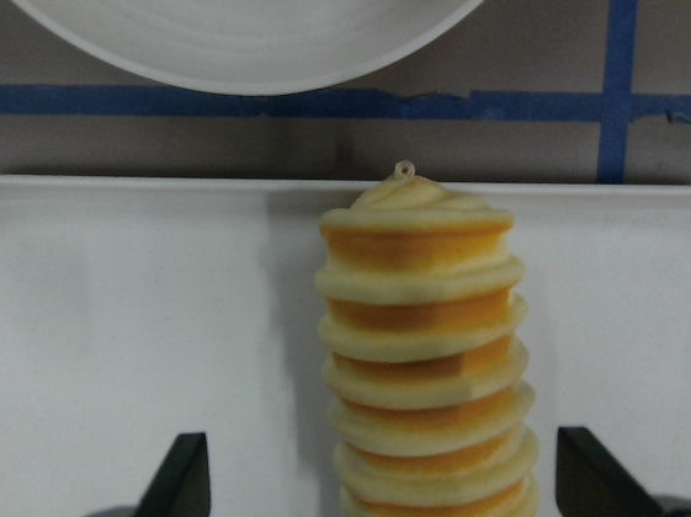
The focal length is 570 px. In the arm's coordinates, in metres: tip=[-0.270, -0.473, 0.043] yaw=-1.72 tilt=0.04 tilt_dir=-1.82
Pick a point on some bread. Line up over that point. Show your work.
Bread: pixel (424, 360)
Spot straight below the gripper: (376, 434)
Offset right in the image: about 0.013 m
Offset up in the image: about 0.022 m
Image right, in the arm's axes = (cos(yaw), sin(yaw)) = (cos(-1.72), sin(-1.72)) = (-0.149, -0.989)
Image up, in the arm's axes = (-sin(yaw), cos(yaw)) = (0.989, -0.149)
Move = offset right * image right + offset up * image up = 0.013 * (-0.149, -0.989) + 0.022 * (0.989, -0.149) = (0.020, -0.016) m
Goal = tip + move = (-0.270, -0.473) + (0.020, -0.016) = (-0.250, -0.489) m
Distance to move = sqrt(0.020^2 + (-0.016)^2) = 0.026 m
Lined up already (within 0.02 m)? 0.026 >= 0.02, so no
